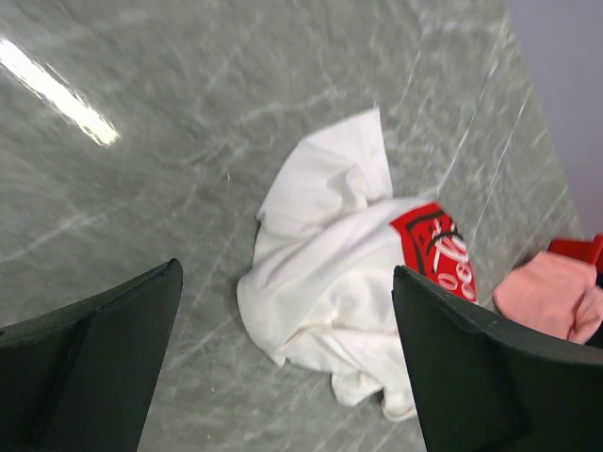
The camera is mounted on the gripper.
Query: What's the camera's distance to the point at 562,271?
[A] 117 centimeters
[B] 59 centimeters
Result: [B] 59 centimeters
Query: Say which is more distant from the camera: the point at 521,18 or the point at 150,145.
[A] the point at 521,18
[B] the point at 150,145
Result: [A] the point at 521,18
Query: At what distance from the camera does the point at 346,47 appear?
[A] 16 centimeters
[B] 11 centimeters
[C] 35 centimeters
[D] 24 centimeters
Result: [C] 35 centimeters
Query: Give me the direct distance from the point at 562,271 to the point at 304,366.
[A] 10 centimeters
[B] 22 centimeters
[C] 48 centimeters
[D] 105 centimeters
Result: [C] 48 centimeters
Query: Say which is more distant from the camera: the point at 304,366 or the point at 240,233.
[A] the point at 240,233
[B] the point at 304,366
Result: [B] the point at 304,366
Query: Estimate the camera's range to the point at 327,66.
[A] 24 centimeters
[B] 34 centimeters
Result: [B] 34 centimeters
